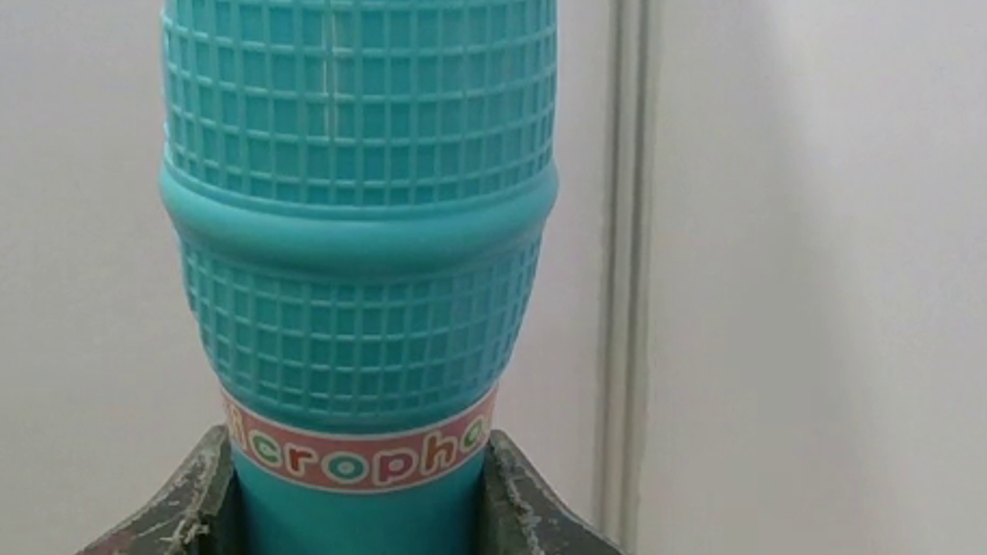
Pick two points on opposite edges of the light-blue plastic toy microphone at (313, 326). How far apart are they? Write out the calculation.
Physical size: about 3.6 cm
Opposite edges: (199, 326), (517, 326)
Apparent size = 517 - 199 = 318 px
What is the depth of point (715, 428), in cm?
78.8
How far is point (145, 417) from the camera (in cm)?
70.1
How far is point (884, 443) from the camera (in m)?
0.637
